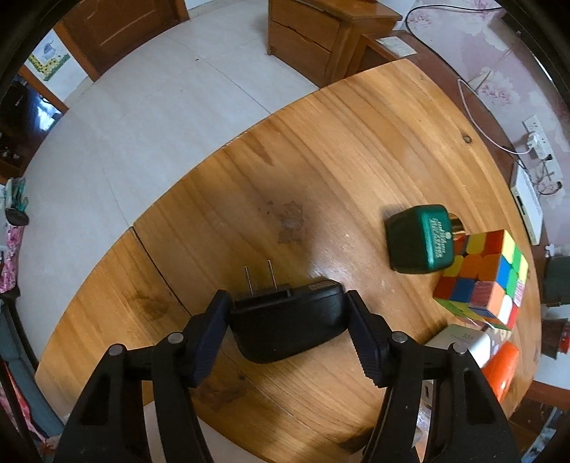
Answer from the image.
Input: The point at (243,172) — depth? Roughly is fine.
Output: 0.13 meters
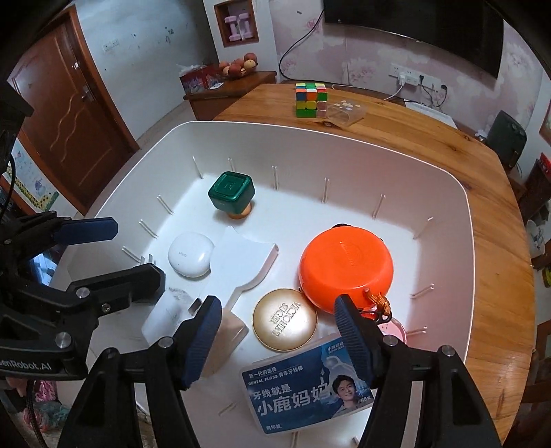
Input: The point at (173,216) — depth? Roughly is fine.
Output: 0.24 meters
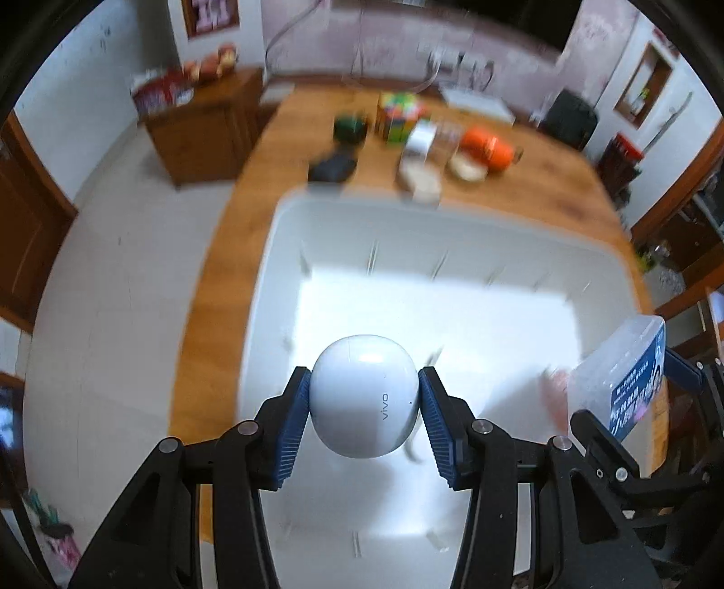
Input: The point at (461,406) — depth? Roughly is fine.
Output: 0.08 meters
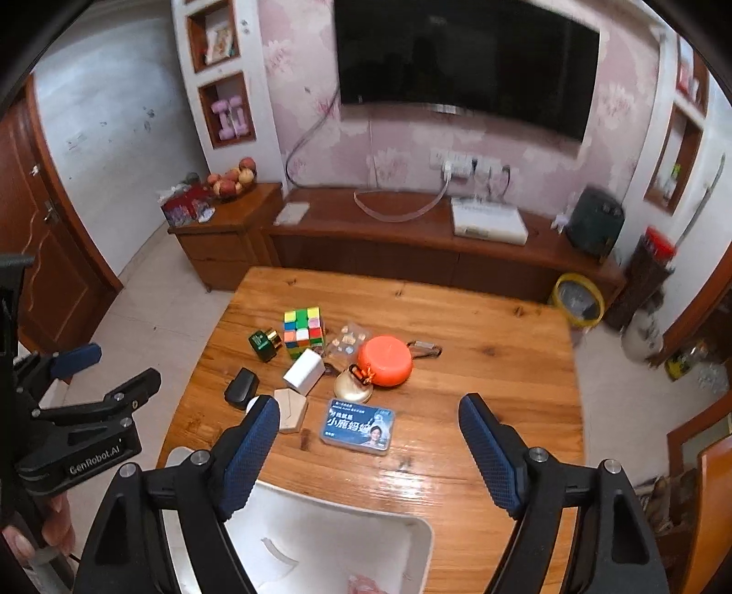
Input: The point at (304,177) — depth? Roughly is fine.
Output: 1.31 meters
